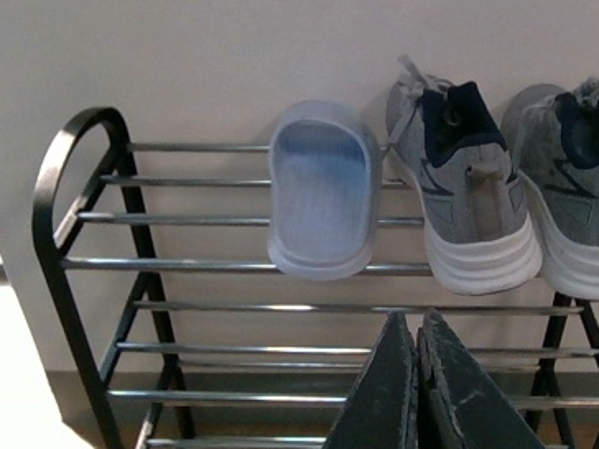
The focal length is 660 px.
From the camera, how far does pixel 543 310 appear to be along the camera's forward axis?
678mm

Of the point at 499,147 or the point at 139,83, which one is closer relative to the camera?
the point at 499,147

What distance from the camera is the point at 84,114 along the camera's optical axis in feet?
1.852

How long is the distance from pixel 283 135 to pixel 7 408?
74.7 centimetres

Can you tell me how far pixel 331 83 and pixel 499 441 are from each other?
1.855ft

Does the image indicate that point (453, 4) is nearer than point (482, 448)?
No

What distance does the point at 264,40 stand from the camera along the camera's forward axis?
0.593m

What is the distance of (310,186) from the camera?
552mm

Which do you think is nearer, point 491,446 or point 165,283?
point 491,446

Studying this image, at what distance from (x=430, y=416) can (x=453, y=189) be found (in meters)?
0.337

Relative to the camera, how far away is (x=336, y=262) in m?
0.482

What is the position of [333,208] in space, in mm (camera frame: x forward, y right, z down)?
(530, 28, -14)

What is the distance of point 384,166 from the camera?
0.594 metres

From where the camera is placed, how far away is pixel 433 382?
82 mm

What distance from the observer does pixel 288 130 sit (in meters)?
0.565

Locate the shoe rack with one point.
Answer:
(68, 194)

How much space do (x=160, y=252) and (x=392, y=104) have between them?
1.084 ft

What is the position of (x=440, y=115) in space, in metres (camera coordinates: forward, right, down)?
(0.457, 0.100, -0.078)
